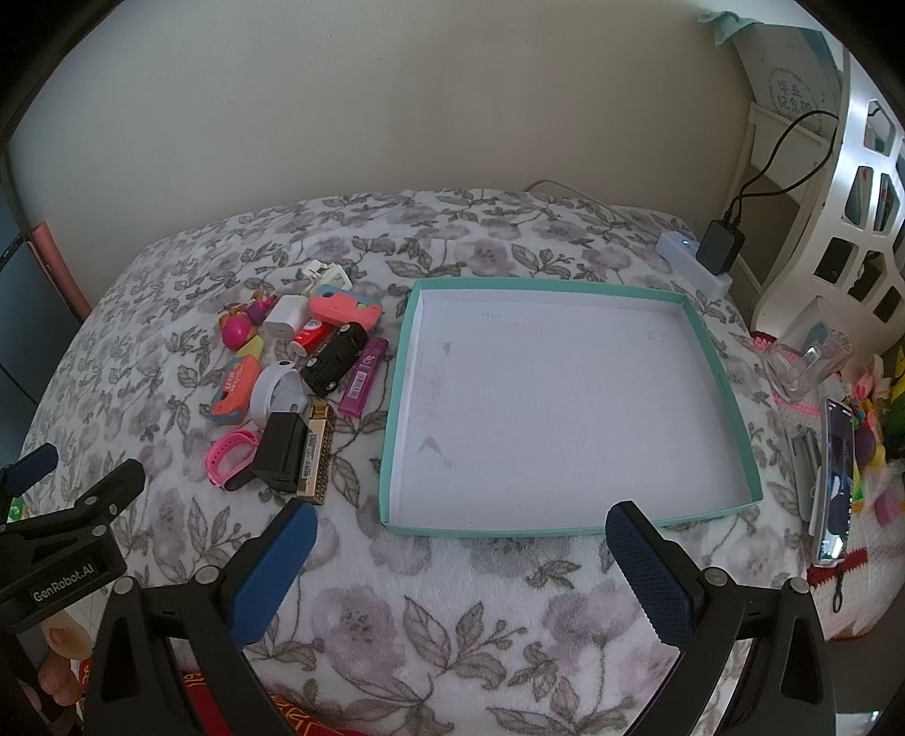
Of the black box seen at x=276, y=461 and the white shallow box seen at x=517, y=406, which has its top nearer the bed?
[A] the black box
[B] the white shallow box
[B] the white shallow box
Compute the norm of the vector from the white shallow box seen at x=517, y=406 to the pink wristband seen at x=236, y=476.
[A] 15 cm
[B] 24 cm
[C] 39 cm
[B] 24 cm
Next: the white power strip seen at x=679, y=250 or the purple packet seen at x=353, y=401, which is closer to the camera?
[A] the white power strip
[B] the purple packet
[B] the purple packet
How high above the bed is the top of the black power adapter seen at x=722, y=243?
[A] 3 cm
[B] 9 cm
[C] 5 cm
[B] 9 cm
